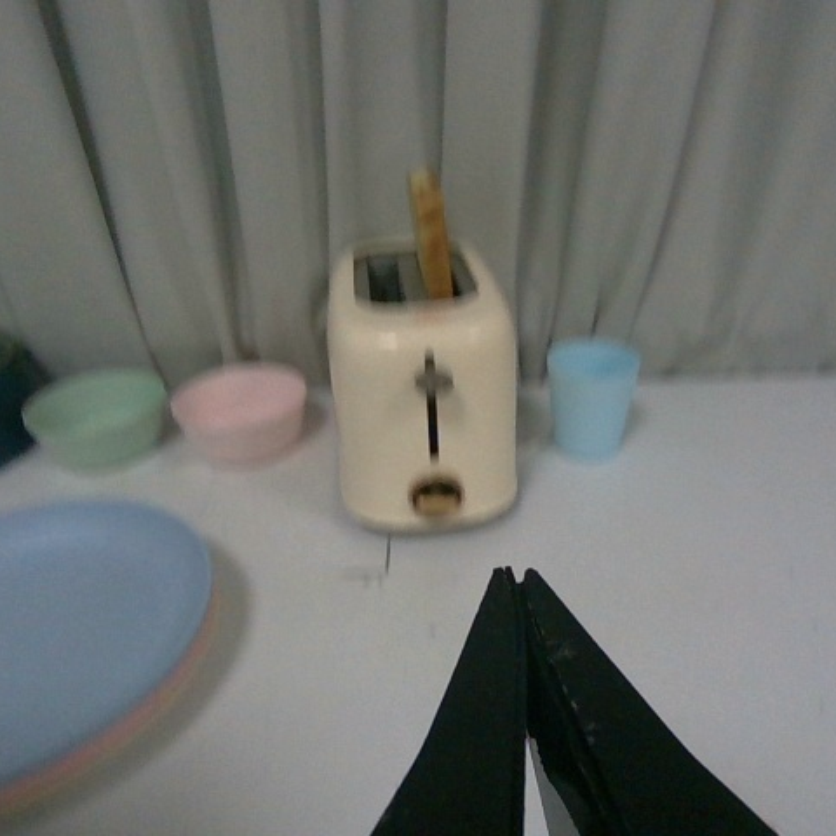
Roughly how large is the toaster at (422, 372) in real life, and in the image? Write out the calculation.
True span ≈ 18.0 cm
Opposite edges: (422, 281), (422, 530)
Span in pixels = 530 − 281 = 249 px
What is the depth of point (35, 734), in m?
0.36
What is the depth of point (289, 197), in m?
0.57
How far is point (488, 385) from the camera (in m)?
0.46
